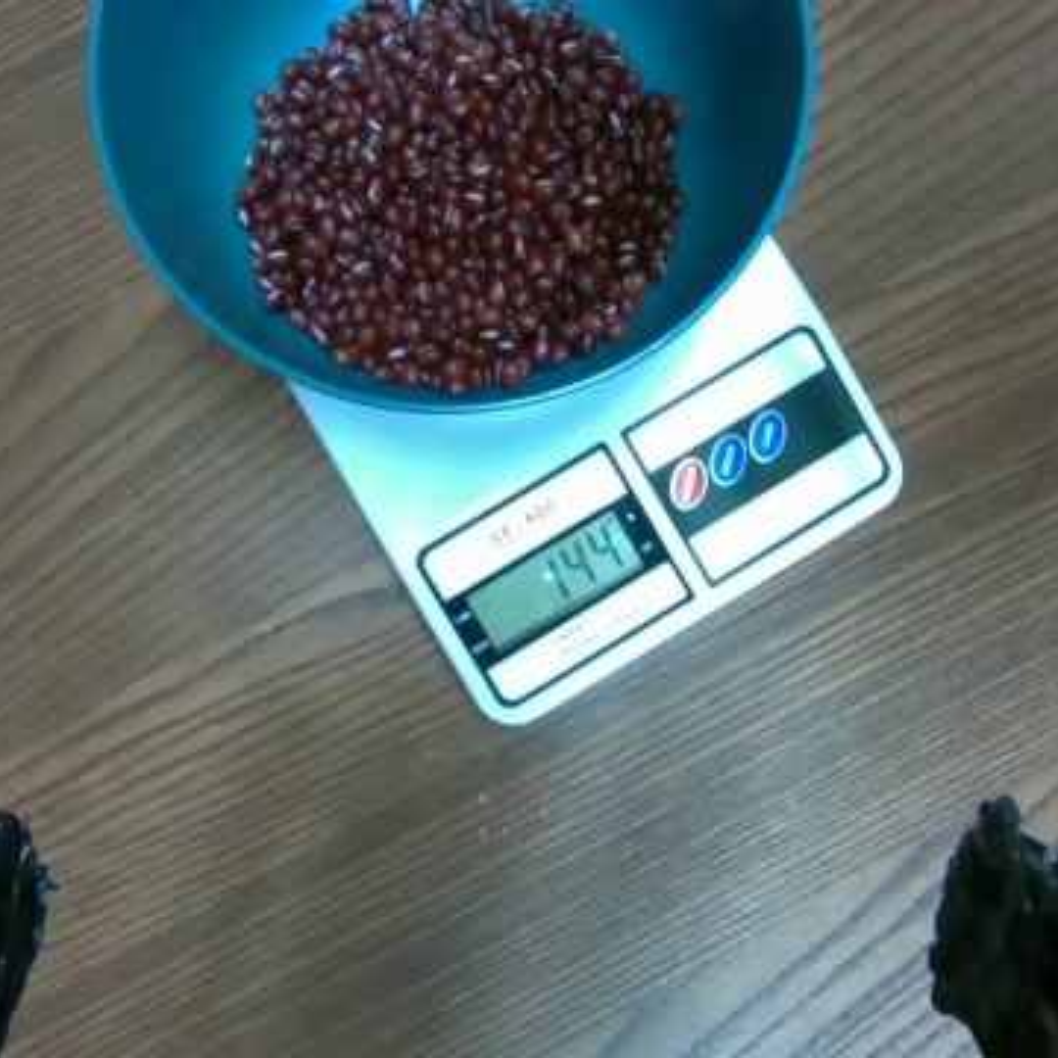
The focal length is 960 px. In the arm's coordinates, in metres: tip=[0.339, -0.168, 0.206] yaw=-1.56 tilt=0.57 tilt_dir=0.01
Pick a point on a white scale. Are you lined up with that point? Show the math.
White scale: at (592, 512)
Going straight down, the gripper lands at: (503, 718)
Error right in the picture: about 0.027 m
Error up in the picture: about 0.063 m
Picture right, in the arm's axes = (cos(yaw), sin(yaw)) = (cos(-1.56), sin(-1.56)) = (0.011, -1.000)
Picture up, in the arm's axes = (-sin(yaw), cos(yaw)) = (1.000, 0.011)
Move = error right * picture right + error up * picture up = 0.027 * (0.011, -1.000) + 0.063 * (1.000, 0.011) = (0.063, -0.026) m
Target = tip + move = (0.339, -0.168) + (0.063, -0.026) = (0.402, -0.194) m
Length of the move = sqrt(0.063^2 + (-0.026)^2) = 0.068 m
Lined up (within 0.02 m)? 0.068 >= 0.02, so no
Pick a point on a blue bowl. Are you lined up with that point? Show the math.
Blue bowl: at (186, 54)
Going straight down, the gripper lands at: (503, 718)
Error right in the picture: about -0.084 m
Error up in the picture: about 0.174 m
Picture right, in the arm's axes = (cos(yaw), sin(yaw)) = (cos(-1.56), sin(-1.56)) = (0.011, -1.000)
Picture up, in the arm's axes = (-sin(yaw), cos(yaw)) = (1.000, 0.011)
Move = error right * picture right + error up * picture up = -0.084 * (0.011, -1.000) + 0.174 * (1.000, 0.011) = (0.173, 0.086) m
Target = tip + move = (0.339, -0.168) + (0.173, 0.086) = (0.512, -0.082) m
Length of the move = sqrt(0.173^2 + 0.086^2) = 0.193 m
Lined up (within 0.02 m)? 0.193 >= 0.02, so no
